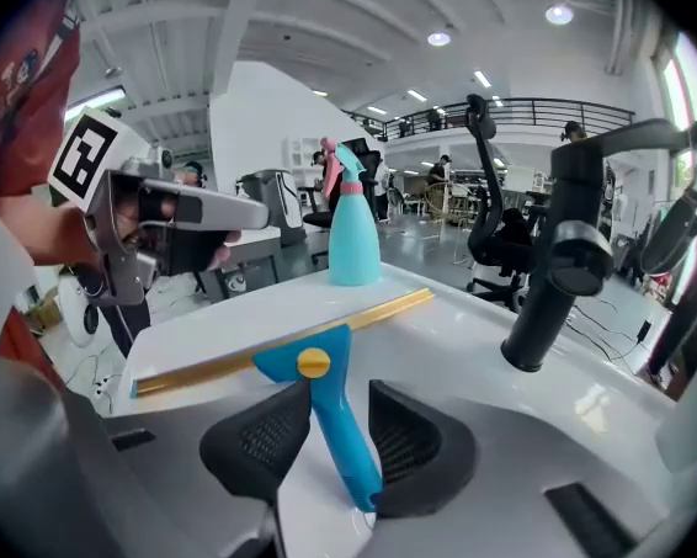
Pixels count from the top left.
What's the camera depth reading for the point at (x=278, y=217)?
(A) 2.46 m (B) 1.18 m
A
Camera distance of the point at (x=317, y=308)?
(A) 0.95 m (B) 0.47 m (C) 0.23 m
C
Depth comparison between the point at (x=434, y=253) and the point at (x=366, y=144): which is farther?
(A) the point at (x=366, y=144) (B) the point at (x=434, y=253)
B
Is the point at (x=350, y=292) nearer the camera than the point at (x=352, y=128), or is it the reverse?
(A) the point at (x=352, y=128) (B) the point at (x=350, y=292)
B
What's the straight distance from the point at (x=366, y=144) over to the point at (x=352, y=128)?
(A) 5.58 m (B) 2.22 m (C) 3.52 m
C
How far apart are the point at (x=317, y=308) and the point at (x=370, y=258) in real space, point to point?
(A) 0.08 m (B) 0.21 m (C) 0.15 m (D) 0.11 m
D
